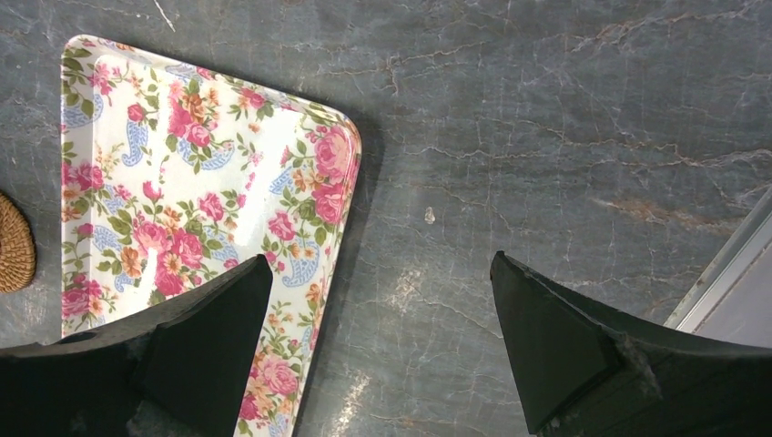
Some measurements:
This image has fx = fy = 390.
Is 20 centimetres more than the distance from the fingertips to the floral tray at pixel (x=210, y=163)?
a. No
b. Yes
b

